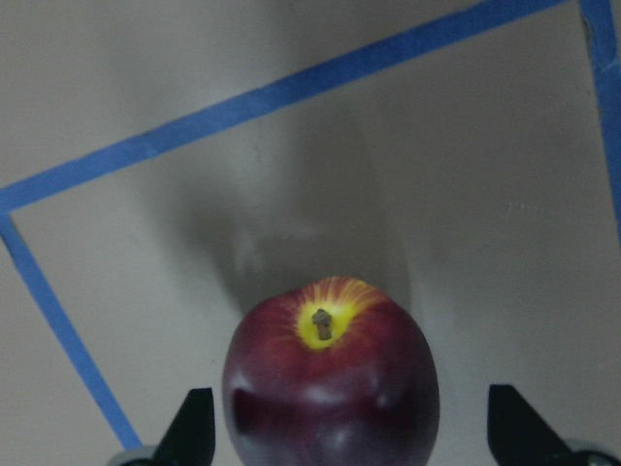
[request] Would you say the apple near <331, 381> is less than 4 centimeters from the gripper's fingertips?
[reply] yes
